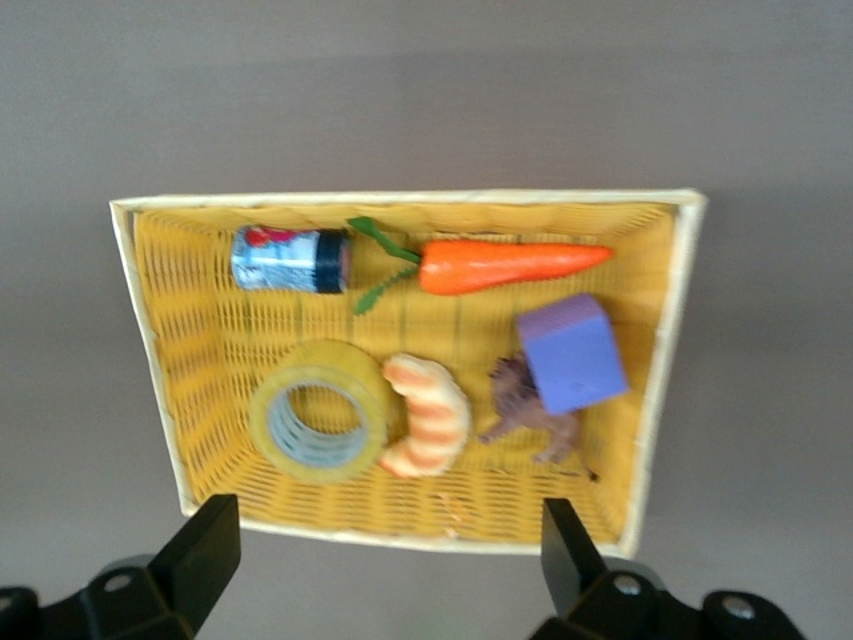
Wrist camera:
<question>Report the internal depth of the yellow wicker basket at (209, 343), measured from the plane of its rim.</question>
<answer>around 0.065 m</answer>
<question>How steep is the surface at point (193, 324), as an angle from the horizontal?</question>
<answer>around 66°</answer>
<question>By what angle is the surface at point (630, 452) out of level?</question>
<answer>around 71°</answer>
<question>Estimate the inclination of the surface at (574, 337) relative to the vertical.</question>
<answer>around 85°</answer>
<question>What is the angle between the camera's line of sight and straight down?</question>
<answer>around 21°</answer>
